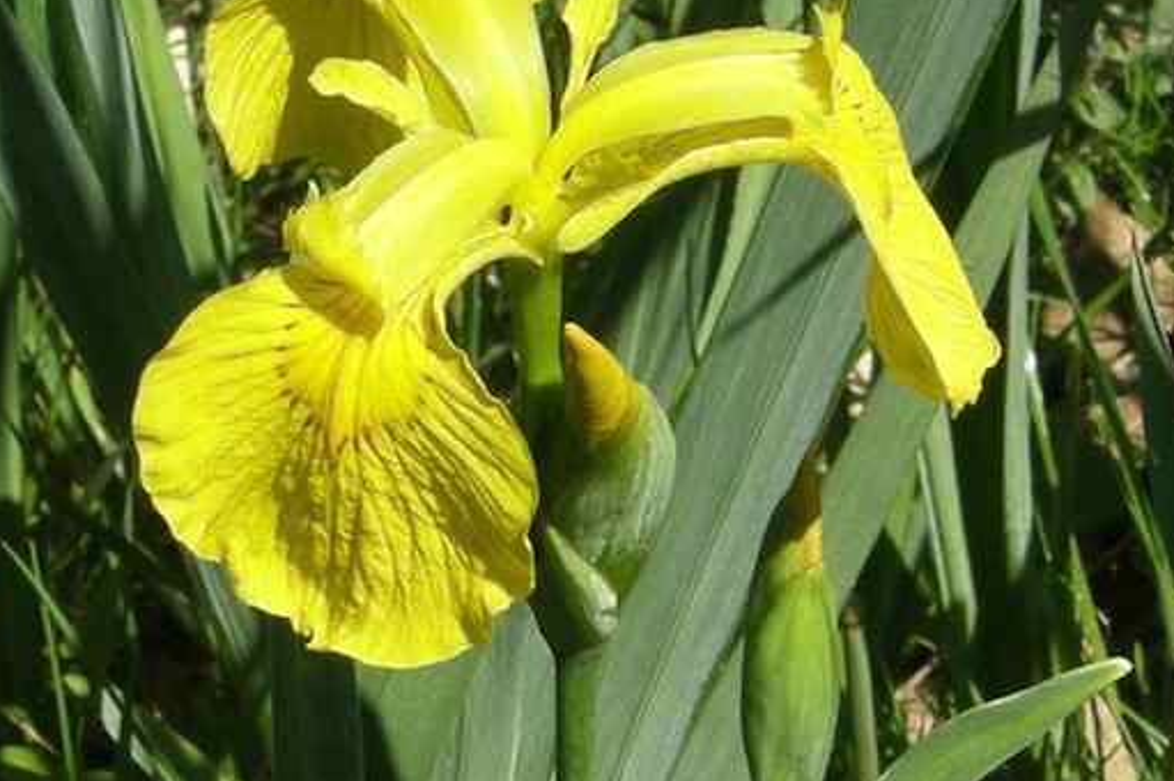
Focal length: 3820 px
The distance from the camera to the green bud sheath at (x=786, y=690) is 46.5 cm.
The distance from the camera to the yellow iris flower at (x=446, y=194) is 44.0 cm.
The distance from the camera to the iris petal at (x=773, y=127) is 44.5 cm.
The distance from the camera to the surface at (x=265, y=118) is 49.1 cm.
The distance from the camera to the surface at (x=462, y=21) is 46.5 cm.
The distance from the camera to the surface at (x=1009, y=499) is 63.5 cm.
